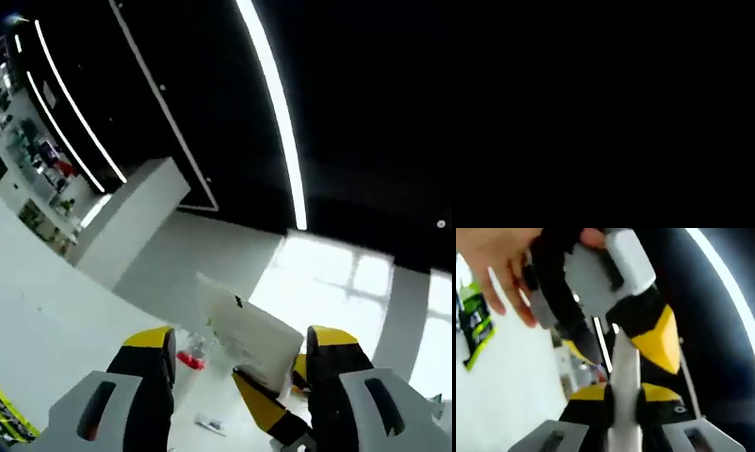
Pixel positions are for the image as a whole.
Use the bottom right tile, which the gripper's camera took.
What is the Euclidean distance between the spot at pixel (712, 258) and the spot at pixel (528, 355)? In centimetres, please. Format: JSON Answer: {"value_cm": 199.5}
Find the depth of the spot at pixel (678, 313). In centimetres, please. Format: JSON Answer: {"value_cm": 261.9}
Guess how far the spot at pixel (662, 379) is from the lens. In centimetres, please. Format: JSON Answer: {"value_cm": 329.0}
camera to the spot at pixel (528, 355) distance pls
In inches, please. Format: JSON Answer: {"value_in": 17.3}
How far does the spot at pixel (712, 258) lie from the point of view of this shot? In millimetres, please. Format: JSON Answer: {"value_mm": 1318}
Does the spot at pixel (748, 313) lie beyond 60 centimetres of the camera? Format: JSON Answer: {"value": true}
